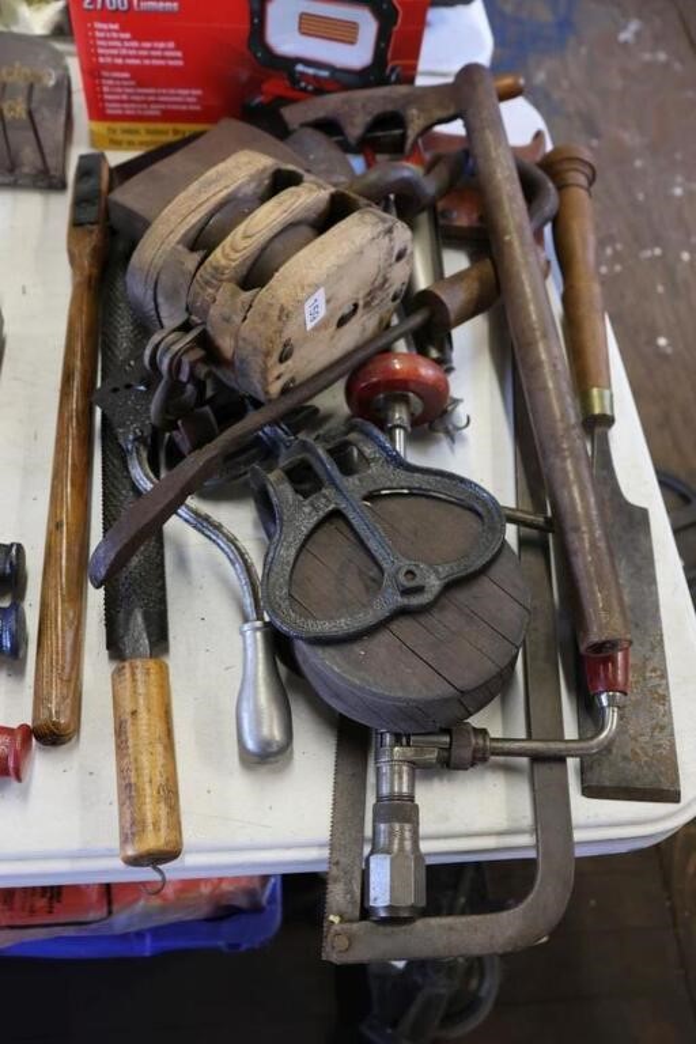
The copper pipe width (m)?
0.03
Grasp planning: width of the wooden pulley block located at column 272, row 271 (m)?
0.18
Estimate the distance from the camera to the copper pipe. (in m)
0.92
